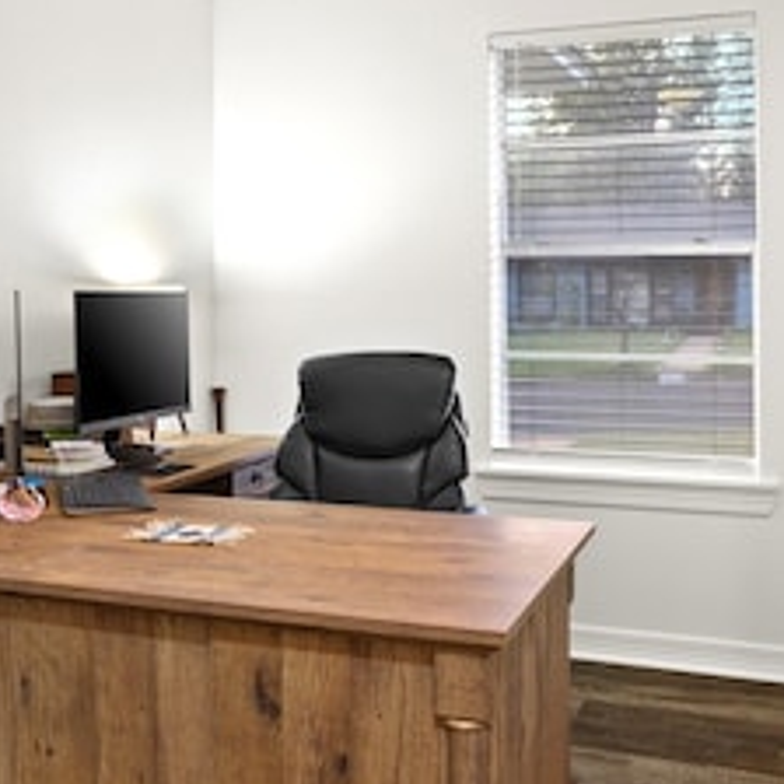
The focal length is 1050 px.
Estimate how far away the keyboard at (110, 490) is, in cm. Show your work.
Endpoints: (56, 495), (151, 493)
Physical size: about 23.1 cm
Size in the image = sqrt((151 - 56)^2 + (495 - 493)^2) = 95 px
Distance from the camera = focal length * physical size / size in the image = 1050 * 23.1 / 95 = 255.3 cm
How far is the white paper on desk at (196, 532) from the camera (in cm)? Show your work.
Endpoints: (128, 531), (249, 535)
Physical size: about 25.9 cm
Size in the image = sqrt((249 - 128)^2 + (535 - 531)^2) = 121 px
Distance from the camera = focal length * physical size / size in the image = 1050 * 25.9 / 121 = 224.8 cm
